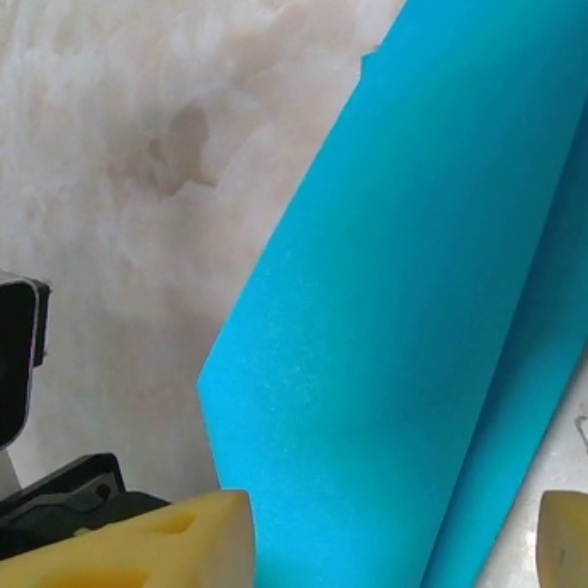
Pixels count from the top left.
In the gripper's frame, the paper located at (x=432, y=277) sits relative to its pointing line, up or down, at 1 in up.
